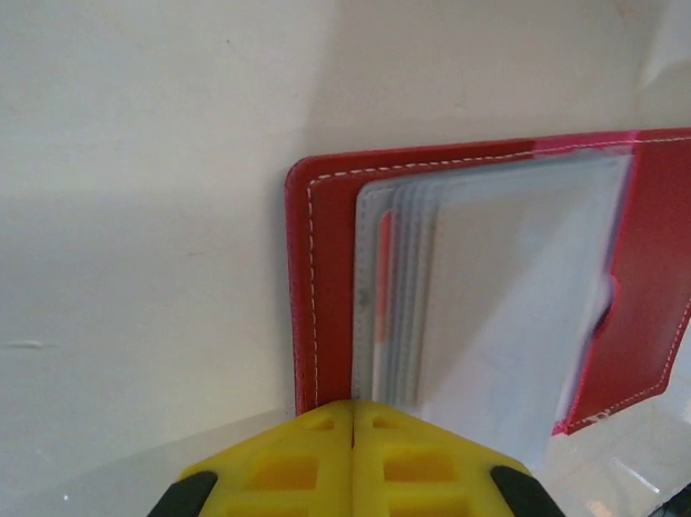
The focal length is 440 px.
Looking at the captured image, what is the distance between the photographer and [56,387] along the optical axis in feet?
0.218

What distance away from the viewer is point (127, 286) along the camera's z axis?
0.067m

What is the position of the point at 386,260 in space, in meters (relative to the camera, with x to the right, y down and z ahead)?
(0.008, 0.000, 0.080)

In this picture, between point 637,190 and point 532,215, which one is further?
point 637,190

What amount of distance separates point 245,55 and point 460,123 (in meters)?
0.045

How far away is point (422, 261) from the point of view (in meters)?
0.082

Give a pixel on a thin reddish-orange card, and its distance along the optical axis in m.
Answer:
(382, 274), 0.081 m

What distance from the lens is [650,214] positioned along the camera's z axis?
0.130 metres

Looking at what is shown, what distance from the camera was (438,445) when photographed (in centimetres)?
7.0

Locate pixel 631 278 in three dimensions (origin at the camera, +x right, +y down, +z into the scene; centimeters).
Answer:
(9.0, 0.6, 13.6)

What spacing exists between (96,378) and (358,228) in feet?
0.161

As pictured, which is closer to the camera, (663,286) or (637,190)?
(637,190)

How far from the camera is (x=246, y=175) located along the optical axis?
0.231 feet

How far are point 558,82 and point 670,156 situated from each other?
53mm

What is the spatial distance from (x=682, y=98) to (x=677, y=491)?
0.922ft

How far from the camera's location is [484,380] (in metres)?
0.105

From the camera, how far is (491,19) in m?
0.084

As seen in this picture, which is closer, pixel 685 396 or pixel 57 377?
pixel 57 377
